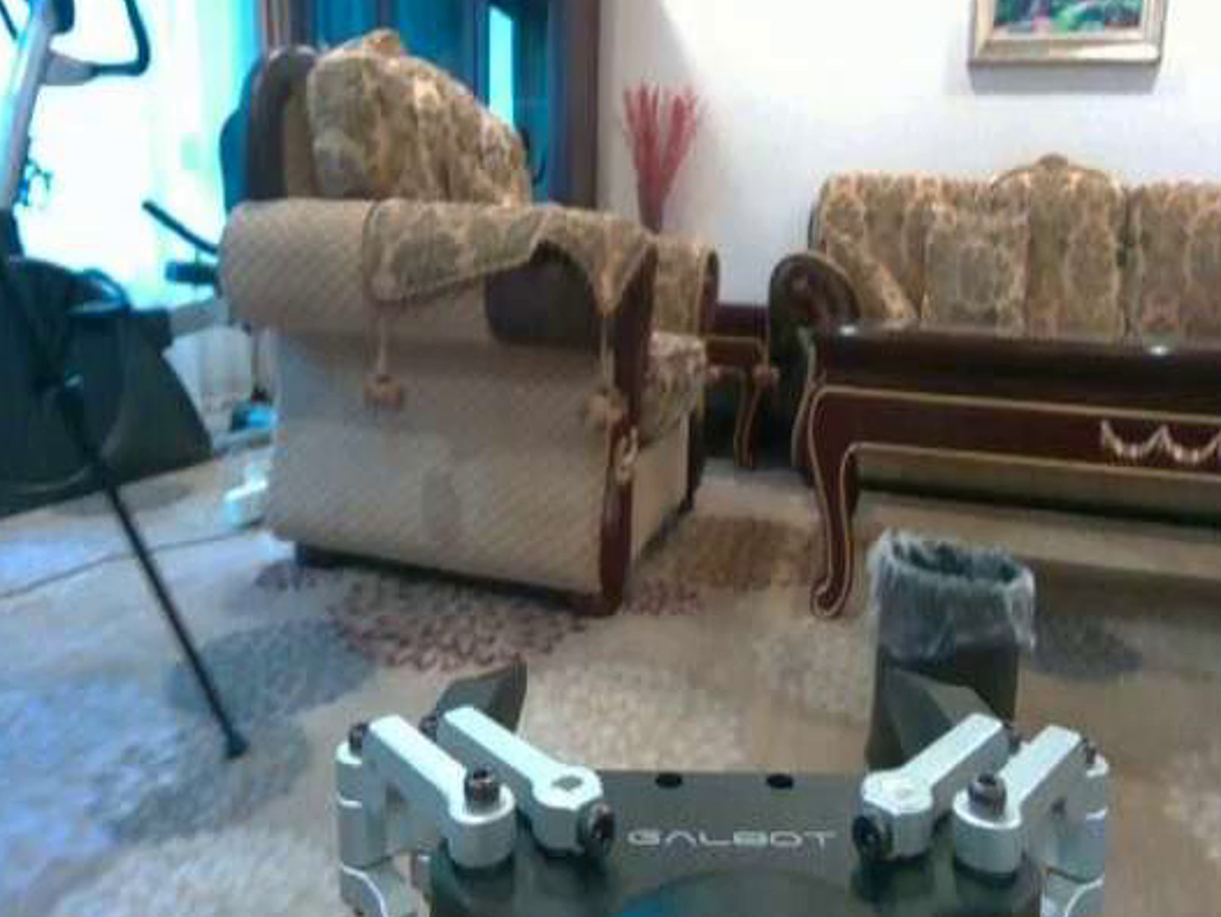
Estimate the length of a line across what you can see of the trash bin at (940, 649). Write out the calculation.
Physical size: about 20.1 cm
Endpoints: (877, 649), (1019, 651)
Size in pixels = sqrt((1019 - 877)^2 + (651 - 649)^2) = 142 px
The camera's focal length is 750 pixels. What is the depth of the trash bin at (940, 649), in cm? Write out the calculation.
Distance from the camera = focal length * physical size / size in pixels = 750 * 20.1 / 142 = 106.2 cm
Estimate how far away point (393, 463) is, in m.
1.742
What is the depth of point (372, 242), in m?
1.585
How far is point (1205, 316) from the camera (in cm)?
287.8
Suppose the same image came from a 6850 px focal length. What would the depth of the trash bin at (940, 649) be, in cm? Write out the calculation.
Distance from the camera = focal length * physical size / size in pixels = 6850 * 20.1 / 142 = 969.6 cm
